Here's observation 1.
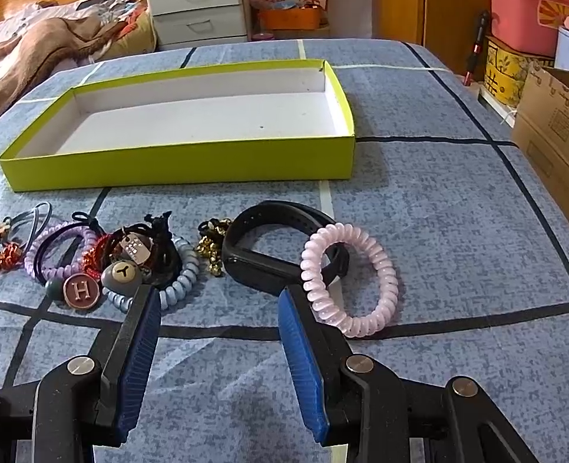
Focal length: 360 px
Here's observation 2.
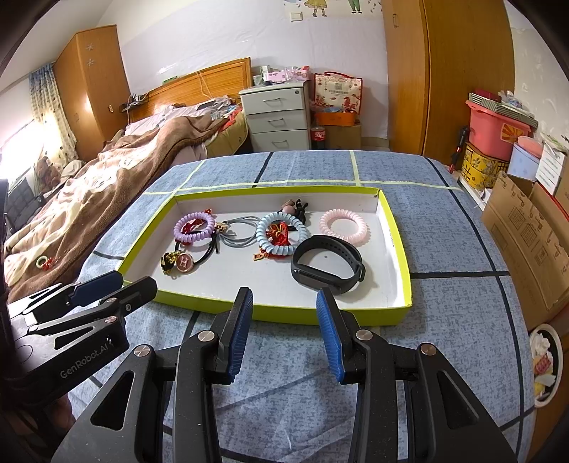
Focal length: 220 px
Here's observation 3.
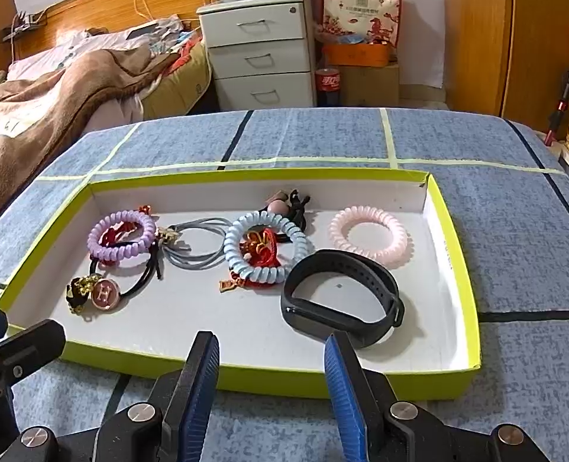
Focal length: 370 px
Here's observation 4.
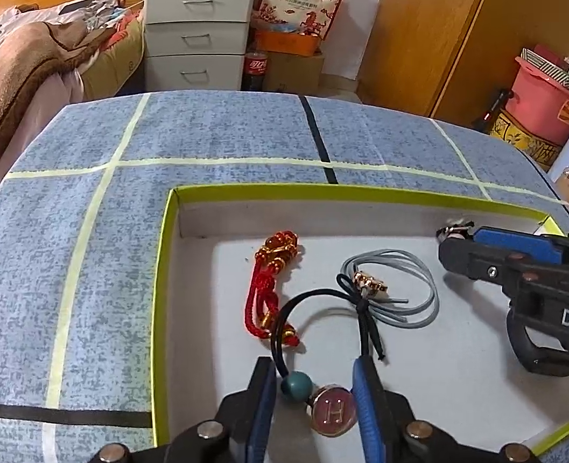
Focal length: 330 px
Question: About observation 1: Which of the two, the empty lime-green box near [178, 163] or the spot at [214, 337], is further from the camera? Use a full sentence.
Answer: Out of the empty lime-green box near [178, 163] and the spot at [214, 337], the one further from the camera is the empty lime-green box near [178, 163].

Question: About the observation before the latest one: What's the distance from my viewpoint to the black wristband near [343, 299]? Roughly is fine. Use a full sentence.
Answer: From where the picture was taken, the black wristband near [343, 299] is about 20 cm away.

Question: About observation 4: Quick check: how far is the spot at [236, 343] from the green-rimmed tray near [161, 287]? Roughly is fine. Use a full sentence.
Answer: As the crow flies, the spot at [236, 343] to the green-rimmed tray near [161, 287] is 4 cm.

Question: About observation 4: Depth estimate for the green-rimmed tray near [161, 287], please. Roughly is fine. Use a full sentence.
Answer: The green-rimmed tray near [161, 287] is at a depth of 12 cm.

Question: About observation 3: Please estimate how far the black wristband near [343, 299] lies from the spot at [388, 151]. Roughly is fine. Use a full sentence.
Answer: As the crow flies, the black wristband near [343, 299] to the spot at [388, 151] is 18 cm.

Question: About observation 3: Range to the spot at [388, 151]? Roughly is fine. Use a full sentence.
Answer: Measured from the camera, the spot at [388, 151] is 32 cm away.

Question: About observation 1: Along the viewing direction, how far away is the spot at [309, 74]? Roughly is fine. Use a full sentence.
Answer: Relative to the camera, the spot at [309, 74] sits at a depth of 33 cm.

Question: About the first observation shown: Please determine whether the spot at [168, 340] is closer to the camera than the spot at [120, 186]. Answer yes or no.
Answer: Yes

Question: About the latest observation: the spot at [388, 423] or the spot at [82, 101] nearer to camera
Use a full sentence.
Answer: Of the spot at [388, 423] and the spot at [82, 101], the shallower in depth is the spot at [388, 423].

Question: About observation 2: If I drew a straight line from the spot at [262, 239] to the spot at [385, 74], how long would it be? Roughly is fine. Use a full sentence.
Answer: Measured in 3D, the distance from the spot at [262, 239] to the spot at [385, 74] is 174 cm.

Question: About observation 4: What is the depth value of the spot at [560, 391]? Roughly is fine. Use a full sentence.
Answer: The estimated depth of the spot at [560, 391] from the camera is 13 cm.

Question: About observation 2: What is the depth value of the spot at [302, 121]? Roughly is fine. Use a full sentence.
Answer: The distance from the camera to the spot at [302, 121] comes out to 119 cm.

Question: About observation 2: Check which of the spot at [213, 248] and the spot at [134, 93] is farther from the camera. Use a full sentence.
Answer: Looking at the spot at [213, 248] and the spot at [134, 93], the one further back is the spot at [134, 93].

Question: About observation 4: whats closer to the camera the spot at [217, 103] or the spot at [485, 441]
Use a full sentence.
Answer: Of the spot at [217, 103] and the spot at [485, 441], nearest the camera position is the spot at [485, 441].

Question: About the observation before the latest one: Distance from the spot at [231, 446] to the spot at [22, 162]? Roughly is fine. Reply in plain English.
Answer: Straight-line distance, the spot at [22, 162] to the spot at [231, 446]: 73 cm.

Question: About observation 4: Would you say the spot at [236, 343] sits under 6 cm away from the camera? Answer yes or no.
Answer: No

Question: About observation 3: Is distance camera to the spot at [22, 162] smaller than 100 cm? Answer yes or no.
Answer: Yes

